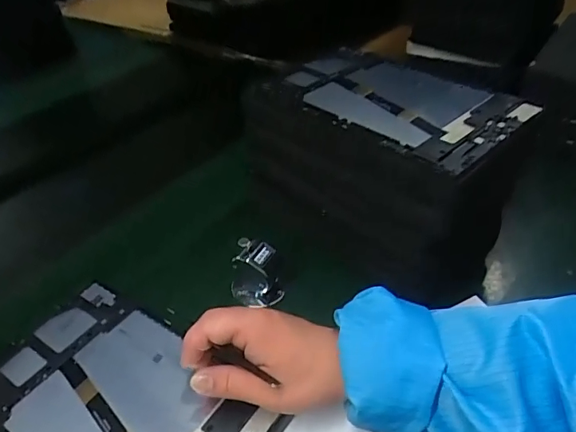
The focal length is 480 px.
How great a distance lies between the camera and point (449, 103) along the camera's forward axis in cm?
44.6

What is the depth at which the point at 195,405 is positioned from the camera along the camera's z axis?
14.43 inches

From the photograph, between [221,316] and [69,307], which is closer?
[221,316]

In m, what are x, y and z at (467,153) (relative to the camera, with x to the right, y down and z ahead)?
(0.140, -0.049, 0.370)

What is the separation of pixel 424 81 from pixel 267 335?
30.7 cm

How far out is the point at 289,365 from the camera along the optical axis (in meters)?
0.326

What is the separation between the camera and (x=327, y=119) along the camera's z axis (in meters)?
0.422

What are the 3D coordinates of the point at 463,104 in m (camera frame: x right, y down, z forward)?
(0.161, -0.103, 0.436)

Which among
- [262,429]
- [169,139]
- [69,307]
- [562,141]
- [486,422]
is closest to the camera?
[486,422]

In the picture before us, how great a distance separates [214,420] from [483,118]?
32.9cm

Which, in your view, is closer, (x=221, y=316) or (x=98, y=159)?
(x=221, y=316)

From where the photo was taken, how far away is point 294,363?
0.326m

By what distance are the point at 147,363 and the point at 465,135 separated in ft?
1.060

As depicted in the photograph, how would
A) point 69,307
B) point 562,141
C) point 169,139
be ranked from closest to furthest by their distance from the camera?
point 69,307 → point 562,141 → point 169,139

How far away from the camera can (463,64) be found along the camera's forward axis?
0.728 metres

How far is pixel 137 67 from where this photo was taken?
111.4 cm

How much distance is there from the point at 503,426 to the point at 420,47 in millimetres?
577

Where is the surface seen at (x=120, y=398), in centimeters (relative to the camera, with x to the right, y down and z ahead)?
(-13.1, 14.3, 37.2)

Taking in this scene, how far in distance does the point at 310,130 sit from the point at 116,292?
243 mm

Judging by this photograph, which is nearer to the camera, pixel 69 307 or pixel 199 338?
pixel 199 338

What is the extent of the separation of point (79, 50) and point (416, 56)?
812mm

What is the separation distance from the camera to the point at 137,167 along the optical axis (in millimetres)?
1189

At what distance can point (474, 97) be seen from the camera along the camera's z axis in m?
0.444
